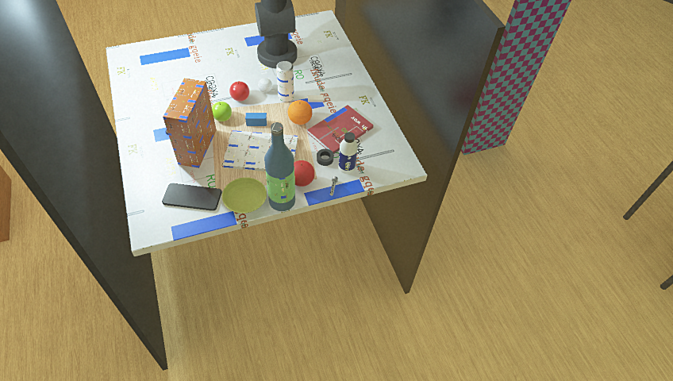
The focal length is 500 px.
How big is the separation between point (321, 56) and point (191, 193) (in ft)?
2.400

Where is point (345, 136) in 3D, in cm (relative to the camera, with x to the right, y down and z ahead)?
(2.6, -15.3, 141.7)

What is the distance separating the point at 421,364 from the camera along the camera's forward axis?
2029 millimetres

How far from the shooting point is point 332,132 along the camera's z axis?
1594mm

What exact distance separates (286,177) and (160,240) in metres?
0.383

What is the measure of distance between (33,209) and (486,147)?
7.527 ft

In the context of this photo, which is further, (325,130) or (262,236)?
(262,236)

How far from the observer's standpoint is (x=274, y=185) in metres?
1.330

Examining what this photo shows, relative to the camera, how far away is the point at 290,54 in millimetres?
1784

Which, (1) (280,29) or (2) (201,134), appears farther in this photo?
(1) (280,29)

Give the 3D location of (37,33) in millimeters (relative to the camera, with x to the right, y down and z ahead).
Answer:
(-780, -409, 1316)

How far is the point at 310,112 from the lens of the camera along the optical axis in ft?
5.223

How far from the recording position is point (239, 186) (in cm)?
145.4

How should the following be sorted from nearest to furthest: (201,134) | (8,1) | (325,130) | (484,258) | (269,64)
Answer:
(8,1) → (201,134) → (325,130) → (269,64) → (484,258)

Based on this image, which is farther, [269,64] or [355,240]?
[355,240]

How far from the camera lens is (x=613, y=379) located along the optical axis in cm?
202.6

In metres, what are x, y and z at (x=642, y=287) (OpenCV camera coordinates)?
(1.386, 0.440, 2.282)

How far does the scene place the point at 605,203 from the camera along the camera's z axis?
2562mm

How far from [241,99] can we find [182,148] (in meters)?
0.307

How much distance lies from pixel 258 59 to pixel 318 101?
0.997 ft

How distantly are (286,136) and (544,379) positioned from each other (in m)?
1.422

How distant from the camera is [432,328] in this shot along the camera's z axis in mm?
2123

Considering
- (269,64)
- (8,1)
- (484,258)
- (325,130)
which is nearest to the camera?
(8,1)
